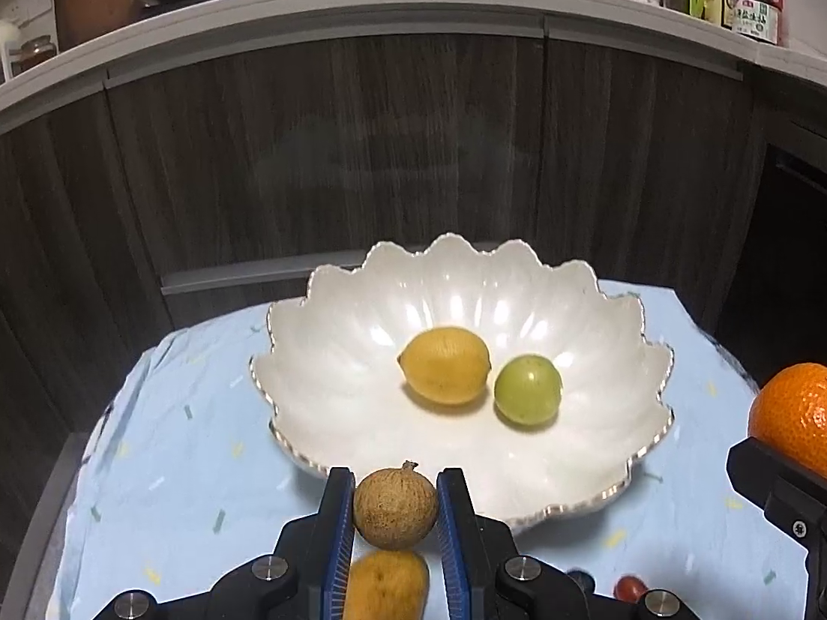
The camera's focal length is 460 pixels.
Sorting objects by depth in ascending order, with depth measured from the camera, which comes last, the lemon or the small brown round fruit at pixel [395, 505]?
The lemon.

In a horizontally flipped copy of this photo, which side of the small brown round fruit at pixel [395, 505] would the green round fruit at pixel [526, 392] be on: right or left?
Left.

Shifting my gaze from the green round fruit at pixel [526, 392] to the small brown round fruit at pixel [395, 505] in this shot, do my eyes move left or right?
Left.

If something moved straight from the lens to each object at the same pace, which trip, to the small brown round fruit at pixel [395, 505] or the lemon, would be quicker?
The small brown round fruit.

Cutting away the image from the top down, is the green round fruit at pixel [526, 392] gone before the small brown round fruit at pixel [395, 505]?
Yes.

